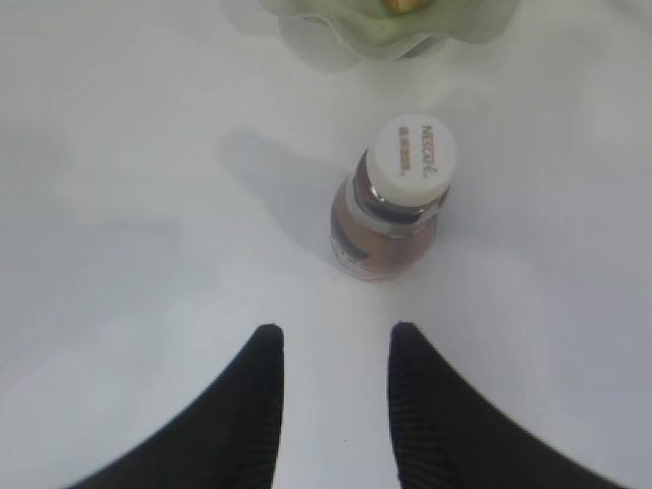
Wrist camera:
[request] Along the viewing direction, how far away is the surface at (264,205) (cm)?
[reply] 34.2 cm.
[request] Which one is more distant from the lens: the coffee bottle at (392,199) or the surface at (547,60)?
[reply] The surface at (547,60).
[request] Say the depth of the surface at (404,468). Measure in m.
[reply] 0.102 m.
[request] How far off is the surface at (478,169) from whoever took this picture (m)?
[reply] 0.347 m.
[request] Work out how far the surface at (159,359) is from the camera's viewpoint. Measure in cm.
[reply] 32.0 cm.
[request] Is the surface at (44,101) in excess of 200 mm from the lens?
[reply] Yes.
